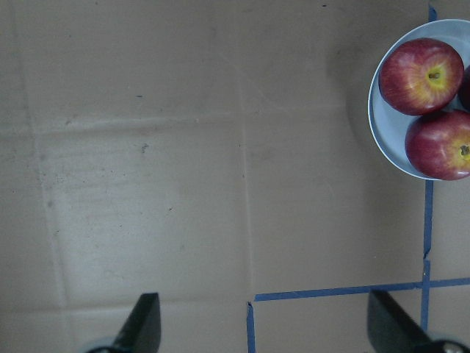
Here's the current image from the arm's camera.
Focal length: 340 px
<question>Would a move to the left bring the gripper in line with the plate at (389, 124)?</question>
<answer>No</answer>
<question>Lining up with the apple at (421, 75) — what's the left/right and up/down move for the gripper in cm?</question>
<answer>Right by 17.1 centimetres / up by 14.0 centimetres</answer>
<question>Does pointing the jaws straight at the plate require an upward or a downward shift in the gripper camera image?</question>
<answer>Up</answer>
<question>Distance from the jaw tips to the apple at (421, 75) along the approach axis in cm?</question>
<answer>19.6 centimetres</answer>
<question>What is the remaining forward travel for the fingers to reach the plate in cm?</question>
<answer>25.9 centimetres</answer>
